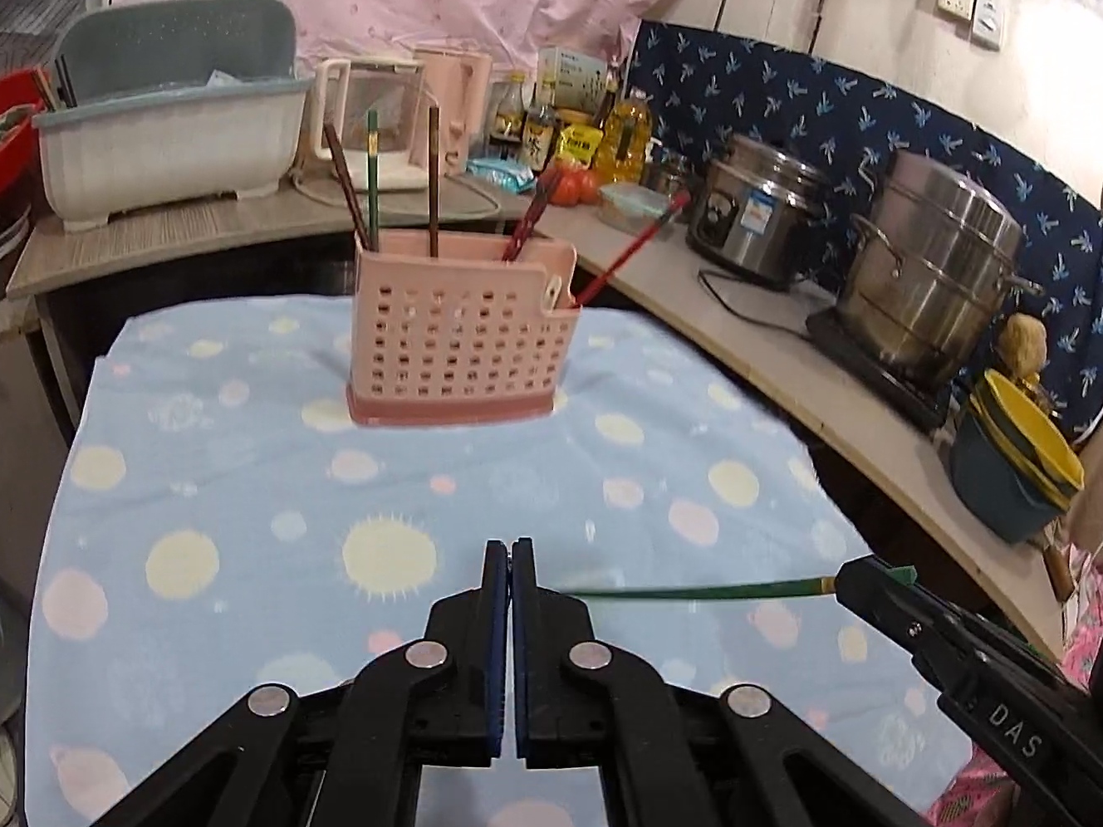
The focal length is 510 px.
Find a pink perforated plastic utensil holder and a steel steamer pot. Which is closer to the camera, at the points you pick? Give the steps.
Pink perforated plastic utensil holder: at (460, 348), depth ≈ 39.1 cm
Steel steamer pot: at (930, 272), depth ≈ 51.1 cm
Comparison: 39.1 < 51.1
Answer: pink perforated plastic utensil holder
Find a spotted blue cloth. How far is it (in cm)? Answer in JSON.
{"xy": [261, 478], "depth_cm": 33.7}
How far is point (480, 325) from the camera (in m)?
0.383
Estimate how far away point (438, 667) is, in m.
0.074
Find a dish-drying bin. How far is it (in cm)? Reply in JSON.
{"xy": [168, 149], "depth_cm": 47.6}
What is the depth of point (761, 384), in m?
0.580
